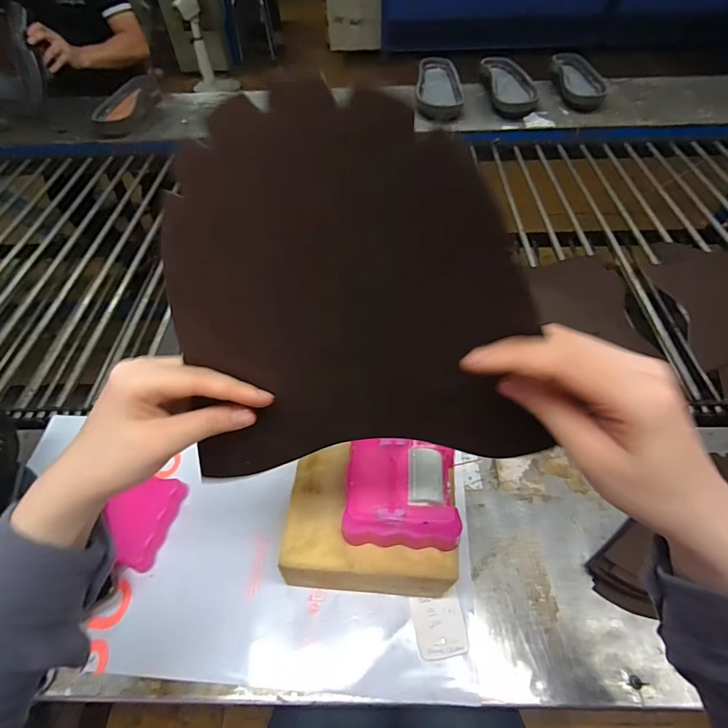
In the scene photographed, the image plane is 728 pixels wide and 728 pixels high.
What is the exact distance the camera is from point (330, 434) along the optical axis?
272 mm

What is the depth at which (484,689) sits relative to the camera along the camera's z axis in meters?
0.404

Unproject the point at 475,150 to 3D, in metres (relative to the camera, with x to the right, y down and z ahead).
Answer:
(0.279, -0.534, 1.031)

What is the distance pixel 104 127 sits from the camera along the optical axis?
4.287 ft

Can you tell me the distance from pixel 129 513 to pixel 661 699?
575 millimetres

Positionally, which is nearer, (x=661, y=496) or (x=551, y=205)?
(x=661, y=496)

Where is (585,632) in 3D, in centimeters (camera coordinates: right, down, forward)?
(22.9, 27.7, 42.6)

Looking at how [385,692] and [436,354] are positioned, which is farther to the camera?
[385,692]

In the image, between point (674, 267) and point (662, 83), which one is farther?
point (662, 83)

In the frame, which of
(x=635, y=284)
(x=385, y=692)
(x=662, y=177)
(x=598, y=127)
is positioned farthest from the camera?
(x=598, y=127)

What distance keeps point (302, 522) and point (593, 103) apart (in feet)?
4.199

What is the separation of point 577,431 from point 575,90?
1265mm

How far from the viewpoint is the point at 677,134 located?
3.365 ft

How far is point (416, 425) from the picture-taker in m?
0.246

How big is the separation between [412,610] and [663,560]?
27.1 centimetres

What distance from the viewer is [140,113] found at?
1360 mm

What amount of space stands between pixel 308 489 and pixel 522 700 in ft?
0.945

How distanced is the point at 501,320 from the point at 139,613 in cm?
50.3

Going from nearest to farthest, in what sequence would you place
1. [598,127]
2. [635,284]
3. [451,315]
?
[451,315] < [635,284] < [598,127]

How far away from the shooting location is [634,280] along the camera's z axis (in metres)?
0.745

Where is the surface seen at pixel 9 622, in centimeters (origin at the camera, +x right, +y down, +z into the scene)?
(-20.9, 15.3, 24.4)

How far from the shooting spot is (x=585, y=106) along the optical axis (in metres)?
1.098

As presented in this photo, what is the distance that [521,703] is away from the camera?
1.301ft
